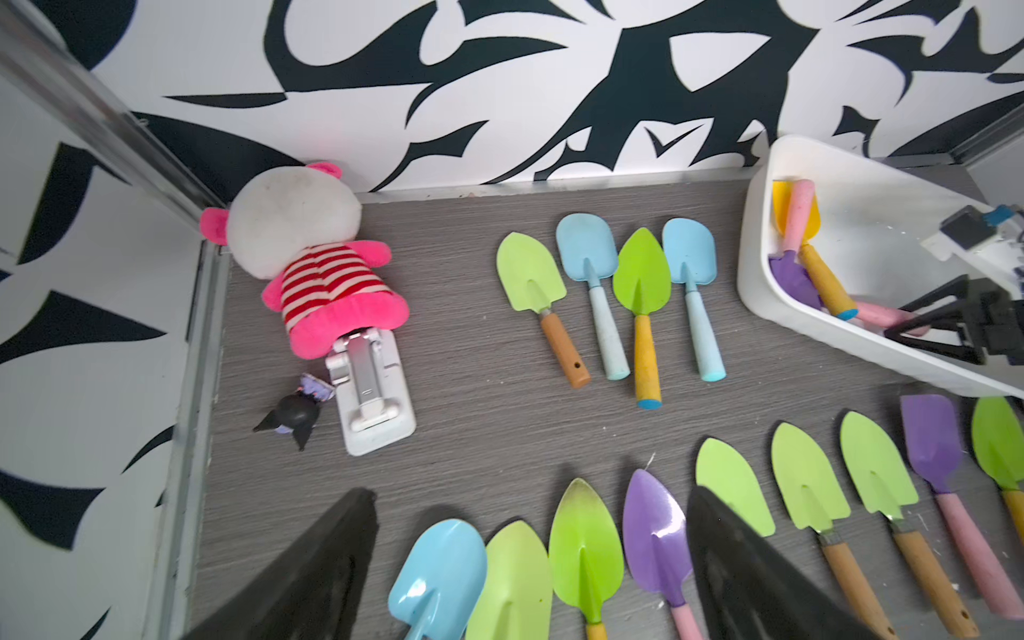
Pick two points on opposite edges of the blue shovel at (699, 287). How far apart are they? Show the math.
Physical size ≈ 20.0 cm
Endpoints: (681, 218), (724, 378)
Size in pixels = √((724 − 681)² + (378 − 218)²) = 166 px
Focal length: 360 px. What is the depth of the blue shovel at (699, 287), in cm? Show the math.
Depth = focal length × physical size ÷ size in pixels = 360 × 20.0 ÷ 166 = 43.4 cm
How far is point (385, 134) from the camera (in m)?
0.401
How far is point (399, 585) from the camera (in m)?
0.309
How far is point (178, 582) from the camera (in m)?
0.304
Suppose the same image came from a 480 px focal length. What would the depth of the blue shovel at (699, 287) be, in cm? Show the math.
Depth = focal length × physical size ÷ size in pixels = 480 × 20.0 ÷ 166 = 57.8 cm
